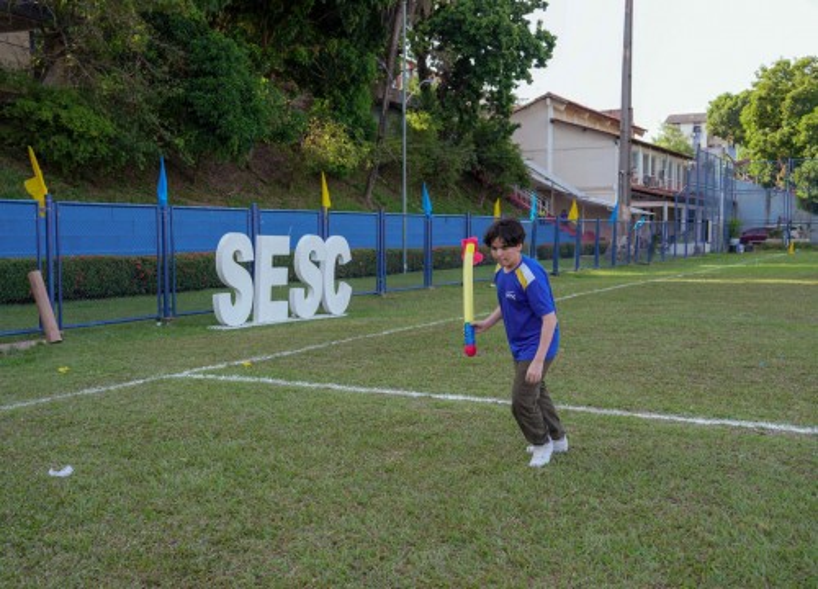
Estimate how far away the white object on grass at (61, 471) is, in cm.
455.9
